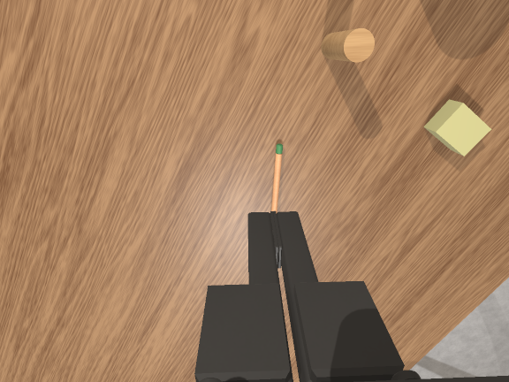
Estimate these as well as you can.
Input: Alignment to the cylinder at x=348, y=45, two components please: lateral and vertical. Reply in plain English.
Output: The in-plane displacement between the gripper axis and the cylinder at x=348, y=45 amounts to 7.6 centimeters to the right and 6.2 centimeters up.
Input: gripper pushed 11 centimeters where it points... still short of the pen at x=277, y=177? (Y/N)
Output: Y
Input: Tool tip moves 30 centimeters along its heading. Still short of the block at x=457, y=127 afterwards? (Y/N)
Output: N
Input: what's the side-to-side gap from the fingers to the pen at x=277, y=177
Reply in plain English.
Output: The horizontal offset in the image from the tool tip to the pen at x=277, y=177 is 2.6 centimeters to the right.
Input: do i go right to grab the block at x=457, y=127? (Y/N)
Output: Y
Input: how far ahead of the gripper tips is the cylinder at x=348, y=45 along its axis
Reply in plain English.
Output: Measured along the approach axis, the fingertips are short of the cylinder at x=348, y=45 by 16.1 centimeters.
